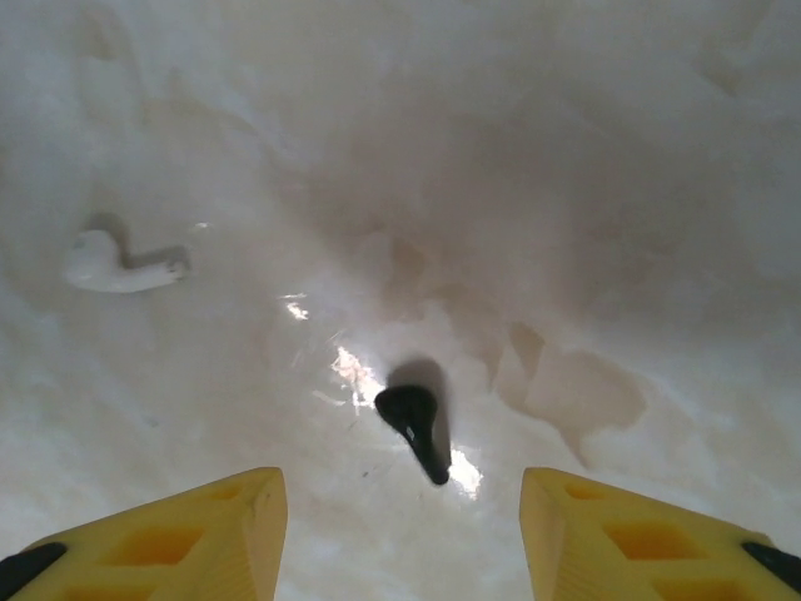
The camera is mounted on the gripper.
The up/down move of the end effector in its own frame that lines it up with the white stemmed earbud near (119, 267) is 0.8 in up.
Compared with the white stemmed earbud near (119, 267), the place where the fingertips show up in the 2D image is lower.
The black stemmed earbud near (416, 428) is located 1.3 in from the end effector's fingertips.
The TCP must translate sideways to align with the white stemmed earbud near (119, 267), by 3.2 in to the left.
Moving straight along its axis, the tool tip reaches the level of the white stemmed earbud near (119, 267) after 2.5 in.
